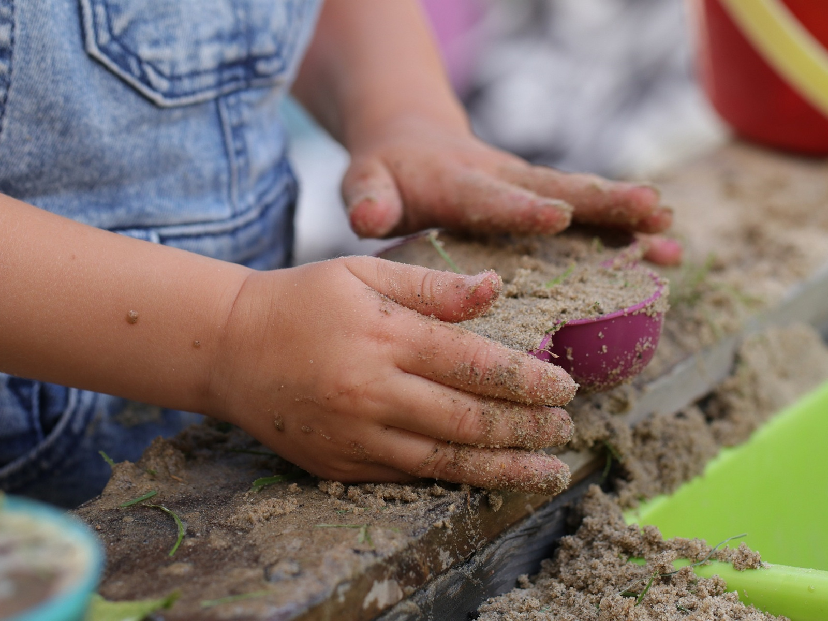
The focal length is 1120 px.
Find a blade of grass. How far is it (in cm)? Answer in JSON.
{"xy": [234, 599], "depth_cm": 33.9}
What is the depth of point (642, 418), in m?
0.48
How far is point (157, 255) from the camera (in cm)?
39.5
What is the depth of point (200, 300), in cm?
39.1
